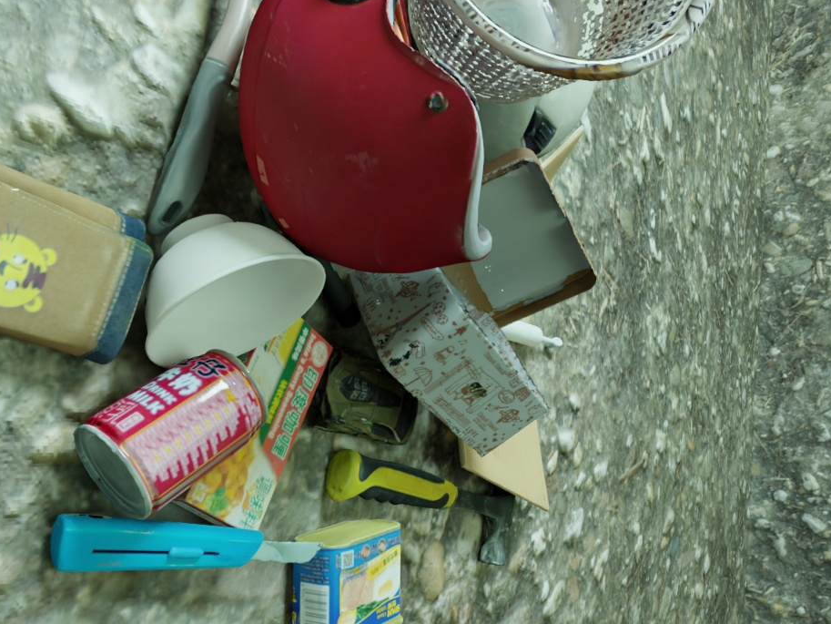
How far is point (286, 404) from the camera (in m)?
0.587
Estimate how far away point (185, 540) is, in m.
0.538
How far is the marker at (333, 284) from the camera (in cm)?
65.7
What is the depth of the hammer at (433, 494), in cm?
82.4
